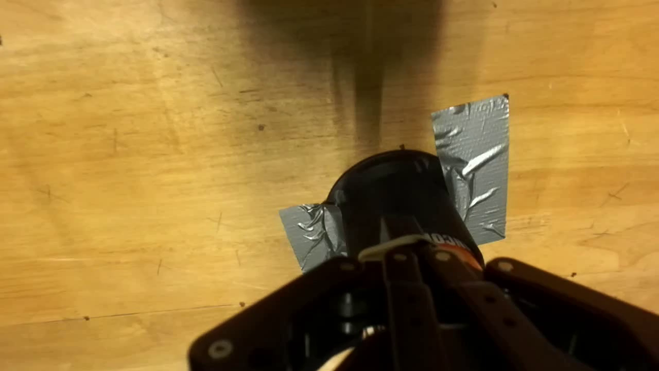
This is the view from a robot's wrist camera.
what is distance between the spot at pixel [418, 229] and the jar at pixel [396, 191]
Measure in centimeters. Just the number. 8.5
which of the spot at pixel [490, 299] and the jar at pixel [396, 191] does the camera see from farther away jar at pixel [396, 191]
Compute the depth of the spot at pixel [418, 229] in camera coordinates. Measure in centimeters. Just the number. 15.5
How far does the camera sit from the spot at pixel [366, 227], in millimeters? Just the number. 230
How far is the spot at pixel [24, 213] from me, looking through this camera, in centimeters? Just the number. 26.5
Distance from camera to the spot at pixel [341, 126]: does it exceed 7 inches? Yes
